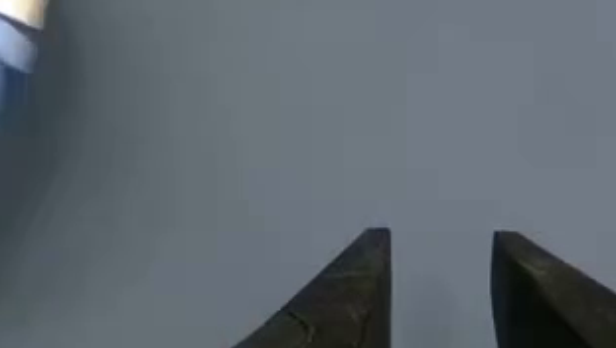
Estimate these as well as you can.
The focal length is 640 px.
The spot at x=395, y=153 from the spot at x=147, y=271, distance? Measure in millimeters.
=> 54mm
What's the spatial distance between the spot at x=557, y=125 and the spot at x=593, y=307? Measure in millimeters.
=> 63mm
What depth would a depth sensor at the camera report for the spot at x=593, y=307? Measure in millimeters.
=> 71mm
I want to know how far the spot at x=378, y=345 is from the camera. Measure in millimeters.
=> 84mm
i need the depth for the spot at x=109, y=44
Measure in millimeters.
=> 135mm
